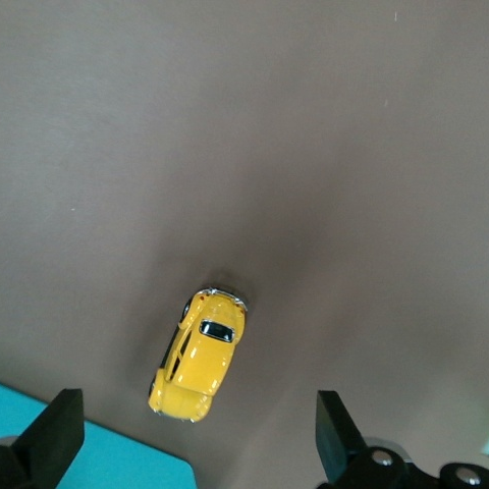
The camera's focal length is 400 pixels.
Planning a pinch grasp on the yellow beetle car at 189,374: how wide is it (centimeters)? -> 4 cm
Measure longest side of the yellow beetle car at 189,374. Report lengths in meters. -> 0.09 m
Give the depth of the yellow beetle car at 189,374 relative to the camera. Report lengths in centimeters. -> 26 cm
